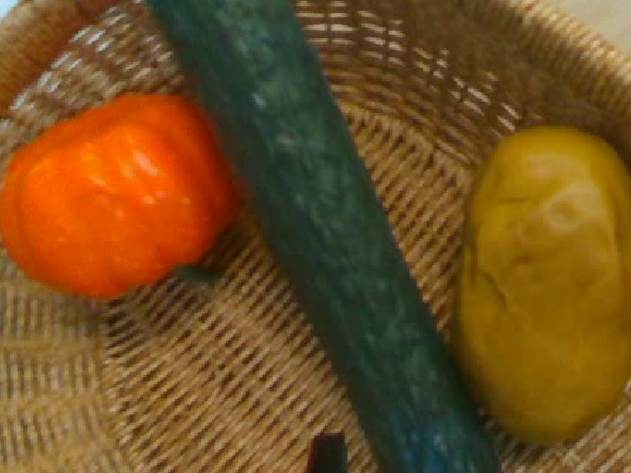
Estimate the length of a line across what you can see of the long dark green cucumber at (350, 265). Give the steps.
Real size ≈ 3.5 cm
Endpoints: (295, 293), (397, 243)
Size in pixels = √((397 - 295)² + (293 - 243)²) = 114 px
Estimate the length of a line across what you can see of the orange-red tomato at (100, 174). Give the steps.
Real size ≈ 6.4 cm
Endpoints: (76, 115), (147, 284)
Size in pixels = √((147 - 76)² + (284 - 115)²) = 183 px
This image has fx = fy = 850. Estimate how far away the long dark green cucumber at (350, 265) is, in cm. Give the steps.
Distance = focal length · real size / size in pixels = 850 · 3.5 / 114 = 26.1 cm
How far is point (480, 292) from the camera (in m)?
0.241
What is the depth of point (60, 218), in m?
0.266
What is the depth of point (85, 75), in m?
0.316
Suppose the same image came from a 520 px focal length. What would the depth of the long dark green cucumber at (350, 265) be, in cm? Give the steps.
Distance = focal length · real size / size in pixels = 520 · 3.5 / 114 = 16.0 cm
